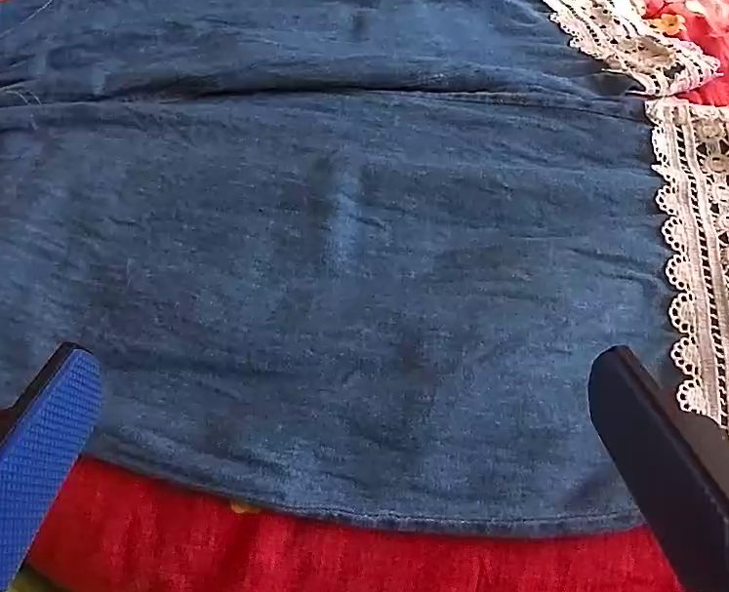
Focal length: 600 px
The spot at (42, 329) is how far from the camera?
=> approximately 21.8 cm
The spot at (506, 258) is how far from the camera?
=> approximately 23.0 cm
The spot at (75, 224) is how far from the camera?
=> approximately 24.4 cm
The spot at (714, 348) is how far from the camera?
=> approximately 20.1 cm
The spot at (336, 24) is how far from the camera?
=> approximately 33.6 cm
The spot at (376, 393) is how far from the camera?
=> approximately 20.1 cm
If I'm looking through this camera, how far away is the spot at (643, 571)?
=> approximately 17.2 cm
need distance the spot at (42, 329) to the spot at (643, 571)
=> approximately 23.9 cm
